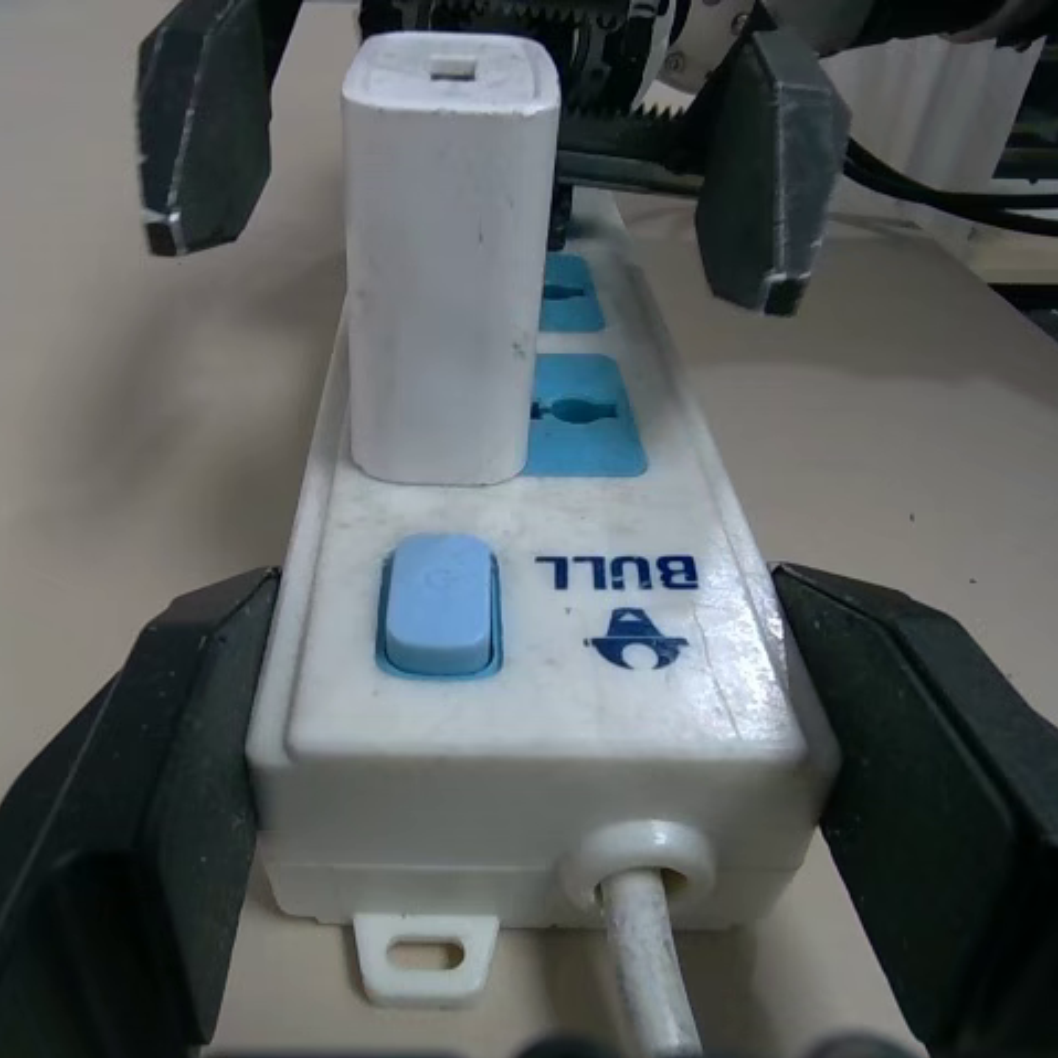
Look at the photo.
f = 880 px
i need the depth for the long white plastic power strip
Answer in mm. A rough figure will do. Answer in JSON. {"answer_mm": 89}
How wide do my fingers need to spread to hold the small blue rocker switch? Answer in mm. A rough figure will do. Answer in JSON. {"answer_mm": 13}
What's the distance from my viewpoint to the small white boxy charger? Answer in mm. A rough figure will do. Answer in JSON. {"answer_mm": 92}
